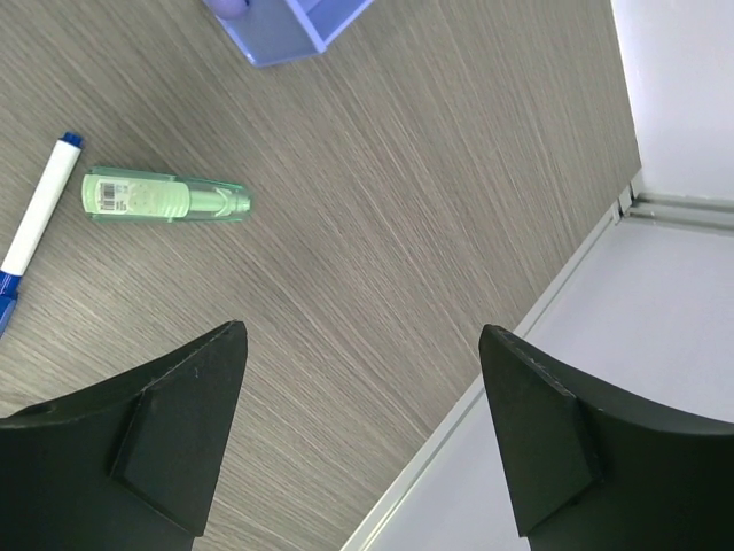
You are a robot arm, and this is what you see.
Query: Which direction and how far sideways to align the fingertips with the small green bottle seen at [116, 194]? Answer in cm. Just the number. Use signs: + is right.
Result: -12.2
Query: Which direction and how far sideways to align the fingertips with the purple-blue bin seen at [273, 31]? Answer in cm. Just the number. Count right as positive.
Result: -4.3
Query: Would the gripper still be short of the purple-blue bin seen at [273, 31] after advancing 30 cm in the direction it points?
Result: no
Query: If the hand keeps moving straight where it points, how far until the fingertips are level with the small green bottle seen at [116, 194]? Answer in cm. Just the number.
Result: 8.8
